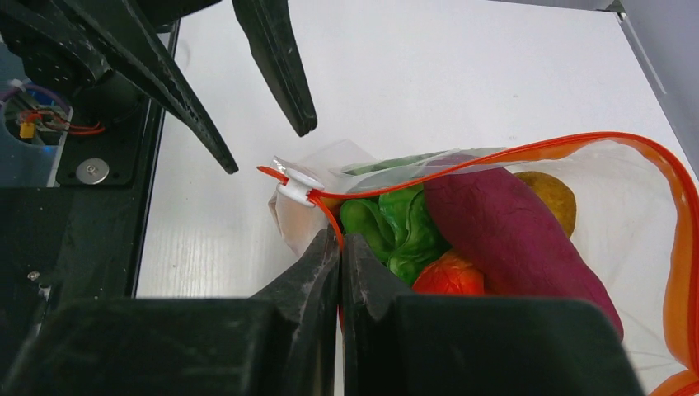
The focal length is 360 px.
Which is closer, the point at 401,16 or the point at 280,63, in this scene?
the point at 280,63

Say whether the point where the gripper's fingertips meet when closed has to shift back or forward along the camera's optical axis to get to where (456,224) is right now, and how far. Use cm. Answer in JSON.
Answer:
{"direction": "forward", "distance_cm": 2.7}

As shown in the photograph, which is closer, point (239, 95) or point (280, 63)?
point (280, 63)

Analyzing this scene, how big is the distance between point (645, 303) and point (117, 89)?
59.7 centimetres

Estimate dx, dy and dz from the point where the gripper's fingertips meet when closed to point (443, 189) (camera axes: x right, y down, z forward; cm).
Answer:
(5.2, -2.2, 3.2)

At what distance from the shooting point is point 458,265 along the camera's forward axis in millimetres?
182

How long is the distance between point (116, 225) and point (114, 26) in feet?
0.971

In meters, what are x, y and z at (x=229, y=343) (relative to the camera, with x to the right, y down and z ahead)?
(-0.011, 0.014, 0.033)

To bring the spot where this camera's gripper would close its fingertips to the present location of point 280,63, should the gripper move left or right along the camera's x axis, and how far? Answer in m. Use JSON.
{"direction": "left", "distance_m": 0.022}

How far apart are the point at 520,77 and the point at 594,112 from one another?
11.7 centimetres

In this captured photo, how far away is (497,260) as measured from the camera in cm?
16.3

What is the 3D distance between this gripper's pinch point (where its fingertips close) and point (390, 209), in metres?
0.055

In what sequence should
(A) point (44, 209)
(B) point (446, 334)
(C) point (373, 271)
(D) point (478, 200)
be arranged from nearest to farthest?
(B) point (446, 334) < (C) point (373, 271) < (D) point (478, 200) < (A) point (44, 209)

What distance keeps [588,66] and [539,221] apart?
0.525m

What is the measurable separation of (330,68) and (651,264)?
448 mm

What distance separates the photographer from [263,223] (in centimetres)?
36.9

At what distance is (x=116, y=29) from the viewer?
10.8 centimetres

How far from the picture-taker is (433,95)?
47.5 centimetres

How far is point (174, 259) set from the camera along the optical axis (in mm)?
343

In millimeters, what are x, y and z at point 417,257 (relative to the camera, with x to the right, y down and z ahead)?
(40, 34, 200)

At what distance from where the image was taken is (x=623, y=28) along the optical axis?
609 mm

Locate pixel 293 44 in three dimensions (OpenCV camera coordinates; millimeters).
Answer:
(-20, -55, 129)

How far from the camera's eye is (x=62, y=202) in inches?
13.60

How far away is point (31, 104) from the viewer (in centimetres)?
37.7

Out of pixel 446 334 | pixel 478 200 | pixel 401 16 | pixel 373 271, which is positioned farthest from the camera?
pixel 401 16

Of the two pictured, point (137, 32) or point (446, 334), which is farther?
point (137, 32)

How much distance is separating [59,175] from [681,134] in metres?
0.799
